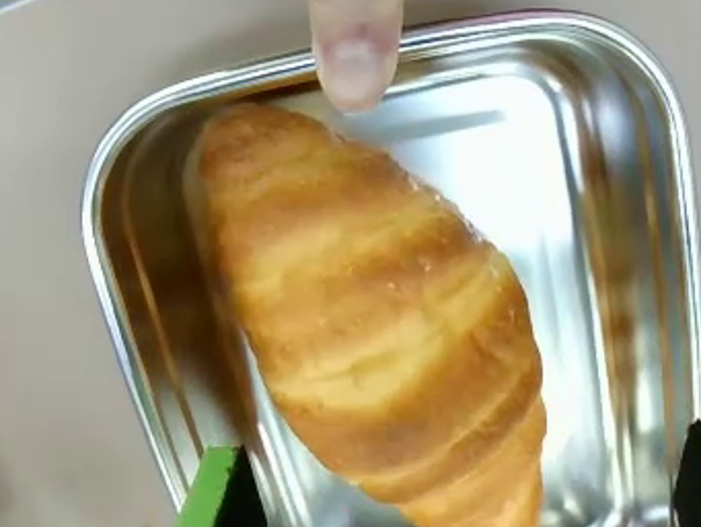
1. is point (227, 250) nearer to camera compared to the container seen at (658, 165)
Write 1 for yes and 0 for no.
0
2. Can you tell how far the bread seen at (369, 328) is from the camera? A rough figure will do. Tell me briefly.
17 centimetres, roughly.
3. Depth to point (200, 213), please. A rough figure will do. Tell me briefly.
About 20 centimetres from the camera.
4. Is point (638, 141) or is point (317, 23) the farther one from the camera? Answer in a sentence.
Point (638, 141) is the farther one.
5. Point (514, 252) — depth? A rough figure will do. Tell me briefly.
20 centimetres, roughly.
